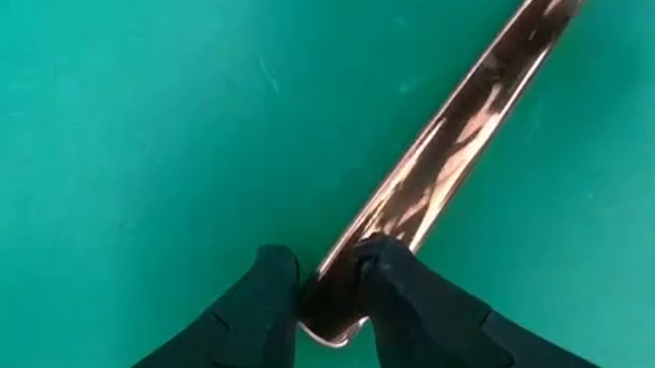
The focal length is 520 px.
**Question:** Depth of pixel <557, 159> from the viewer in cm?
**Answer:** Maybe 10.4 centimeters.

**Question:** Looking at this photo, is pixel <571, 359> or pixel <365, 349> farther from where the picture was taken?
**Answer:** I'd go with pixel <365, 349>.

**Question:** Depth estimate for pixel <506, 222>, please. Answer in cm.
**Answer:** Somewhere near 10.2 centimeters.

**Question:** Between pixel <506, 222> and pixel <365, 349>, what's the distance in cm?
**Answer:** Around 3.7 centimeters, point to point.

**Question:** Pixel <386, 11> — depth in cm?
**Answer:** The camera is 9.6 centimeters from pixel <386, 11>.

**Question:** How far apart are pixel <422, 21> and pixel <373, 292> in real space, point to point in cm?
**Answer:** Looks like 5.1 centimeters.

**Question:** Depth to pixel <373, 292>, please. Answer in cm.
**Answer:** Around 9.4 centimeters.

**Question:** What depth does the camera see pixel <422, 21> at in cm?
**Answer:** Its depth is about 9.7 centimeters.

